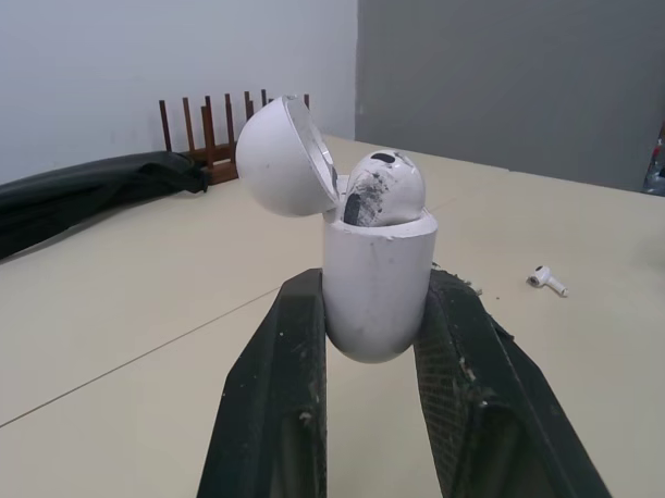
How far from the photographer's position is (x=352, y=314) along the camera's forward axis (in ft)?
0.251

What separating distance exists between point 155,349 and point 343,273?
220 mm

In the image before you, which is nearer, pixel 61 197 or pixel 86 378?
pixel 86 378

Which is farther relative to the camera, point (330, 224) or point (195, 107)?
point (195, 107)

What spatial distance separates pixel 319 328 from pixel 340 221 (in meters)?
0.019

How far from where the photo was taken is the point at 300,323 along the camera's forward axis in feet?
0.231

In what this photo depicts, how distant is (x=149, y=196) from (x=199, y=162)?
0.107m

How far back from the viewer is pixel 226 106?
2.069ft

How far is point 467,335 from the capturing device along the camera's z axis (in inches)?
2.65

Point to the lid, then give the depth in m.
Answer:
(281, 157), 0.070 m

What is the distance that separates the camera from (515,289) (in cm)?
30.6

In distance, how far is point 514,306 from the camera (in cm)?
28.7

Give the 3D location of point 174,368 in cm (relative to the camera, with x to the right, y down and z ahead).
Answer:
(-9.0, 6.8, 24.2)

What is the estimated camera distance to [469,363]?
0.063m

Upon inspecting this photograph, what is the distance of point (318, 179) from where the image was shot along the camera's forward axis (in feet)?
0.233

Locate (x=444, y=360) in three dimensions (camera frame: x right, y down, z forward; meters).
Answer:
(0.018, 0.018, 0.067)

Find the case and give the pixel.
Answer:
[377,282]

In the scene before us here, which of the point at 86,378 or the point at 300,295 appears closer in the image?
the point at 300,295

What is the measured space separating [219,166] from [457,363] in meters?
0.544
